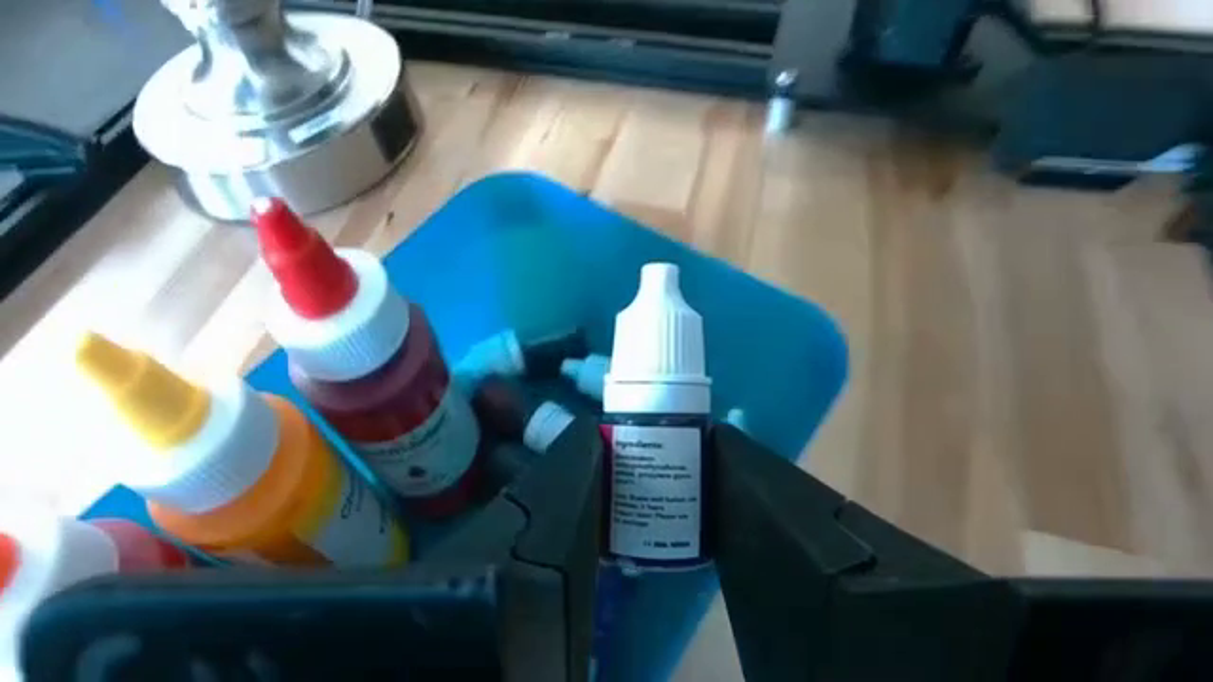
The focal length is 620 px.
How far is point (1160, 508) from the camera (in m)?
0.194
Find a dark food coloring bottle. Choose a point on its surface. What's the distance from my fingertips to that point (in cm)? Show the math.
Where the fingertips would meet: pixel (667, 452), depth: about 11.0 cm
Dark food coloring bottle: pixel (658, 385), depth: about 9.5 cm
Forward = object depth - fingertip depth = 9.5 - 11.0 = -1.5 cm
Right of the fingertips: about -0.3 cm
Down from the fingertips: about -1.3 cm
Straight-line distance = sqrt(forward^2 + right^2 + down^2) = sqrt((-1.5)^2 + (-0.3)^2 + (-1.3)^2) = 2.0 cm
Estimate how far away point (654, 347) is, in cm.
9.7
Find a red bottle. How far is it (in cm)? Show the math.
Pixel: (351, 332)
Opposite edges: (309, 400), (418, 307)
Span in the image = sqrt((418 - 309)^2 + (400 - 307)^2) = 143 px
Real span: about 3.4 cm
Distance = focal length * real span / span in the image = 620 * 3.4 / 143 = 14.7 cm
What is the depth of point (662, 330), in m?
0.099
